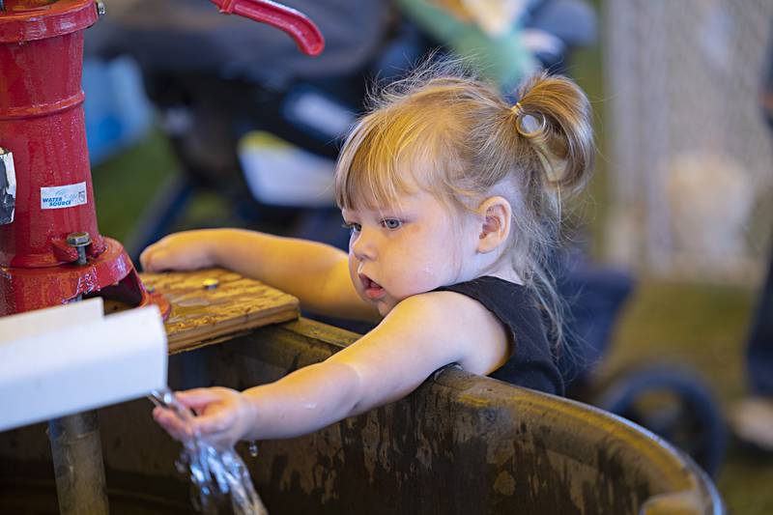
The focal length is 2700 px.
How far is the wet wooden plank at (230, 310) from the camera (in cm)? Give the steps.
Opposite edges: (167, 338), (298, 301)
Actual size ≈ 11.4 cm
Apparent size = √((298 − 167)² + (338 − 301)²) = 136 px
Distance = focal length × actual size / apparent size = 2700 × 11.4 / 136 = 226.3 cm
